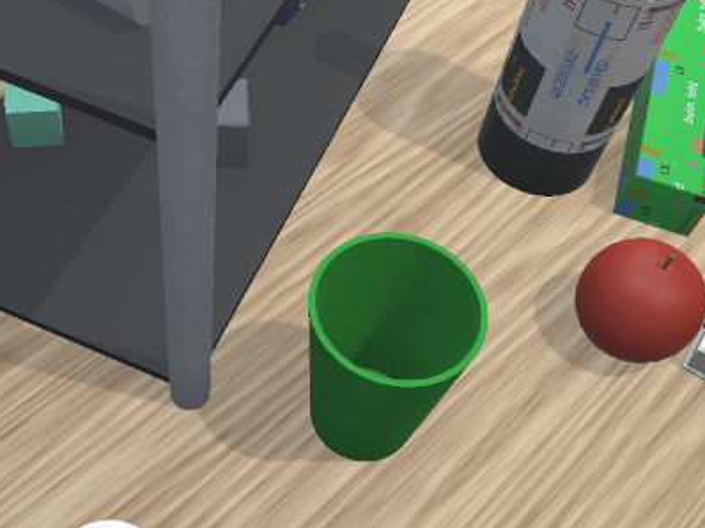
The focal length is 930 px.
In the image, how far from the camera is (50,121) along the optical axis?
52.4 centimetres

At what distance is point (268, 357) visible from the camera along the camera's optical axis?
486 mm

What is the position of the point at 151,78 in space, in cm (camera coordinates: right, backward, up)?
(-7.2, -33.1, 6.6)

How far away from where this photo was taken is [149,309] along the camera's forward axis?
486 mm

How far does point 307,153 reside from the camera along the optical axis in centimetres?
56.3

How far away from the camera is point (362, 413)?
40.2 cm

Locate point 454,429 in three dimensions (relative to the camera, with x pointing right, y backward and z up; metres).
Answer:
(0.053, -0.477, -0.086)

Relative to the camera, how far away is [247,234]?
52.2cm

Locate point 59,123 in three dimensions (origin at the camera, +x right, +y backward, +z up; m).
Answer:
(-0.167, -0.526, 0.080)

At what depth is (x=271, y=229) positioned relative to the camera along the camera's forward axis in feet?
1.728

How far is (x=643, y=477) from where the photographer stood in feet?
1.565

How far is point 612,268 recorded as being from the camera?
483 millimetres
